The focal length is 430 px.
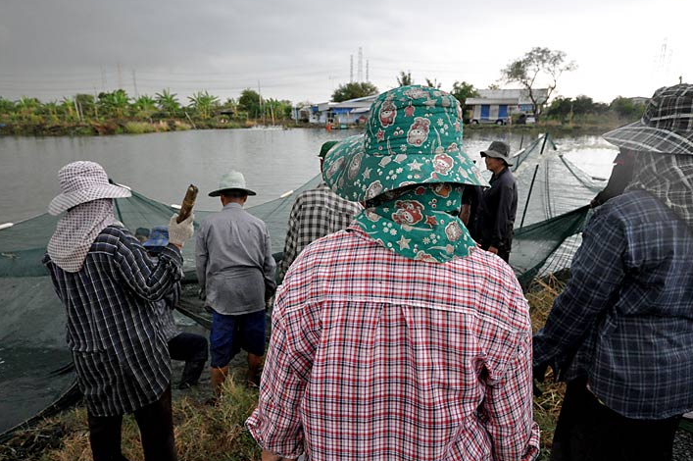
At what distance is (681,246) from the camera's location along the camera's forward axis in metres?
1.14

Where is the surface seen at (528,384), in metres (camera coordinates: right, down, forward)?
(0.40, 0.34, 0.95)

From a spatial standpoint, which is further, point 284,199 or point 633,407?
point 284,199

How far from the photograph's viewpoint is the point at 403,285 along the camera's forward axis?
0.83 meters

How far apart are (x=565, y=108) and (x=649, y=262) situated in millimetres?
34985

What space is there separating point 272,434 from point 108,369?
0.91 meters

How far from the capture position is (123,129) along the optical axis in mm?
28971

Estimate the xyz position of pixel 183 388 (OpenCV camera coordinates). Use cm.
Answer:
(-108, 105, 283)

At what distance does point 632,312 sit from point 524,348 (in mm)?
520

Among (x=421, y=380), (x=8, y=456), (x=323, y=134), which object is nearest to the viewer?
(x=421, y=380)

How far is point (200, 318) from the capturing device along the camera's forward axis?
2948 millimetres

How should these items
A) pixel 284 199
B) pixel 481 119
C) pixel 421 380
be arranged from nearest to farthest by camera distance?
pixel 421 380 < pixel 284 199 < pixel 481 119

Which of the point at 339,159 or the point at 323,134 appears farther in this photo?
the point at 323,134

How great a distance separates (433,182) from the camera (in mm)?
809

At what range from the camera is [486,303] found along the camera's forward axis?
0.86 metres

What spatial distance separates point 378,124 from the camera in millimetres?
858

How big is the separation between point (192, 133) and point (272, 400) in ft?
103

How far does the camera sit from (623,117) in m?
22.9

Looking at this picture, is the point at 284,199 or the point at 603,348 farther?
the point at 284,199

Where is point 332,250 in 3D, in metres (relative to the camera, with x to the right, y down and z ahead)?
(-0.03, 0.04, 0.90)

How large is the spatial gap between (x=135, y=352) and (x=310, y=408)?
3.22ft

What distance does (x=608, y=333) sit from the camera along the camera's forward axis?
1256mm

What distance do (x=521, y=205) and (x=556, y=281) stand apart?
4.25 ft
